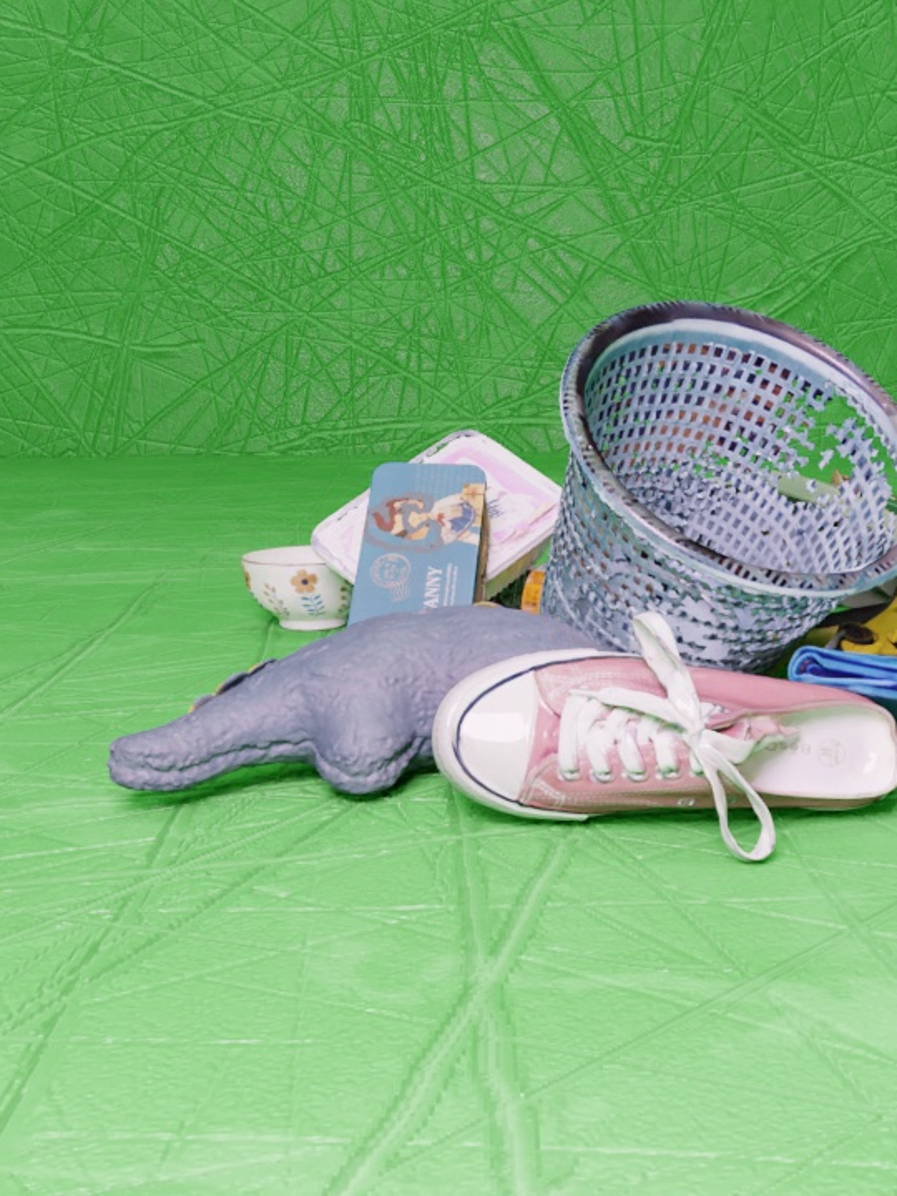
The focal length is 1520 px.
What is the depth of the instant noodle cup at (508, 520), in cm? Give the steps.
Edge pixels: (316, 526), (554, 526)
Actual size: about 18.6 cm
Size in the image = 554 - 316 = 238 px
Depth = focal length * actual size / size in the image = 1520 * 18.6 / 238 = 118.8 cm
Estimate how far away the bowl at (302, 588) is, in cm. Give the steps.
Edge pixels: (247, 586), (350, 586)
Actual size: about 8.7 cm
Size in the image = 350 - 247 = 103 px
Depth = focal length * actual size / size in the image = 1520 * 8.7 / 103 = 128.4 cm
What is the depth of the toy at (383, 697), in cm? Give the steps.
Edge pixels: (143, 789), (551, 617)
Actual size: about 24.5 cm
Size in the image = sqrt((551 - 143)^2 + (789 - 617)^2) = 443 px
Depth = focal length * actual size / size in the image = 1520 * 24.5 / 443 = 84.1 cm
